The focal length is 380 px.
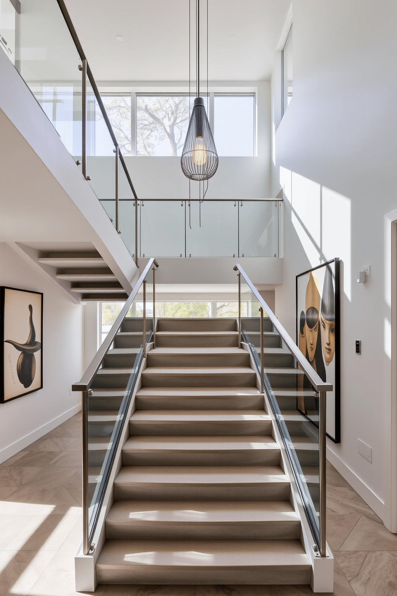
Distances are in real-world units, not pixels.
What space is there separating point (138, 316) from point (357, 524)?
8.31 ft

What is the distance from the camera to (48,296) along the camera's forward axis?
5.68 metres

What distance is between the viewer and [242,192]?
8.18 metres

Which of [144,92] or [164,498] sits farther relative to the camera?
[144,92]

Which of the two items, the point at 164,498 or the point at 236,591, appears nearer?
the point at 236,591

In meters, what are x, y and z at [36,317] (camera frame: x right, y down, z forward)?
(-2.18, 0.26, 5.16)

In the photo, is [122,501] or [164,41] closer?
[122,501]

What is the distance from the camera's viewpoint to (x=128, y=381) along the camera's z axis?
10.8 feet

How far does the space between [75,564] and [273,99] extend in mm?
8110

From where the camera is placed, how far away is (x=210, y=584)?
7.21 ft

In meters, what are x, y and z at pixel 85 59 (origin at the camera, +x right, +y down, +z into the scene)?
(-0.95, -1.99, 3.20)

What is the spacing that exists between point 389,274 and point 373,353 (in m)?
0.68

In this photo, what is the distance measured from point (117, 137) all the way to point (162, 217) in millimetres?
3369

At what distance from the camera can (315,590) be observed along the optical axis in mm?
2139

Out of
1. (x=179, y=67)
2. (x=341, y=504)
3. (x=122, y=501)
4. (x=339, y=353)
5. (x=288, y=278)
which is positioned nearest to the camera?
(x=122, y=501)

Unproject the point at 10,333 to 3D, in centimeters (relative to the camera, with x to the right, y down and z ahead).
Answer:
(-219, 41, 446)

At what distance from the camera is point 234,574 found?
2182 mm

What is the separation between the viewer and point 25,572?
7.72ft

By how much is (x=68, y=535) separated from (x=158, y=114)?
26.9ft

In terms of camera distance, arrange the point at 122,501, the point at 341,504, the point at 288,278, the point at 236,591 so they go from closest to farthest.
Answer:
the point at 236,591 → the point at 122,501 → the point at 341,504 → the point at 288,278

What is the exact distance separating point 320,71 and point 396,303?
3.12 meters

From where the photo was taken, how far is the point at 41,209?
10.4 feet

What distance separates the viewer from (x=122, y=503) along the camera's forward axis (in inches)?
104
